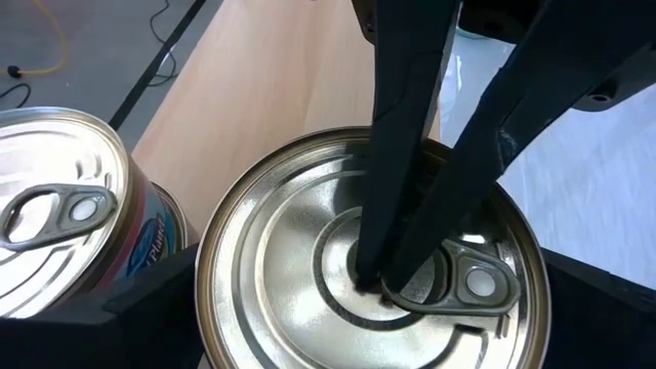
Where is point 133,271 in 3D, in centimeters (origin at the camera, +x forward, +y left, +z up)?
(10.1, 6.1, -2.5)

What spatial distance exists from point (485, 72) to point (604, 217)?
24.2 centimetres

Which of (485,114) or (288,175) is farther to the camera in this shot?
(288,175)

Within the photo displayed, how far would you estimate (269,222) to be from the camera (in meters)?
0.091

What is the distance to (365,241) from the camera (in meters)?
0.088

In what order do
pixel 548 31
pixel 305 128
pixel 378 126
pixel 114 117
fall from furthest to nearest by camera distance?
pixel 114 117
pixel 305 128
pixel 378 126
pixel 548 31

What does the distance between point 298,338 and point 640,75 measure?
0.105m

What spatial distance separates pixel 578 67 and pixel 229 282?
0.091m

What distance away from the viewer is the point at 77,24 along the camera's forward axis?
83.95 inches

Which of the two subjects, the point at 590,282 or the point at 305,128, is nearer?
the point at 590,282

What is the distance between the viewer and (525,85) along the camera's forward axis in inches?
2.84

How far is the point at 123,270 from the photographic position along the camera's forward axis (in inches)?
3.80

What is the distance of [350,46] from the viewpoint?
0.272 m

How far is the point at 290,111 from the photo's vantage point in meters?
0.236

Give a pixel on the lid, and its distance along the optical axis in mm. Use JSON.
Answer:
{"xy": [328, 282], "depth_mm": 85}

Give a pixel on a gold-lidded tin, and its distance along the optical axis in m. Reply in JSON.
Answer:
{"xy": [277, 255], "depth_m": 0.087}

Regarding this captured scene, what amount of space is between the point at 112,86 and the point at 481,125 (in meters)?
2.183

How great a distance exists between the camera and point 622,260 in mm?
318

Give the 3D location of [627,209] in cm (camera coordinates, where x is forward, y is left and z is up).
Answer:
(34.7, -31.3, -2.2)
